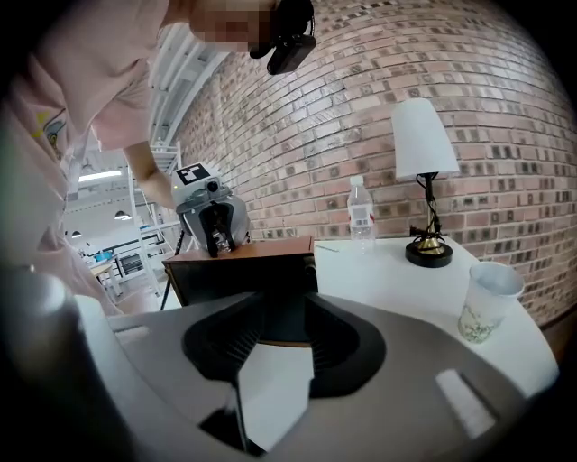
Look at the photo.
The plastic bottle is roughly 2.3 in across.
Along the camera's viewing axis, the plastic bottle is 12.0 in out.
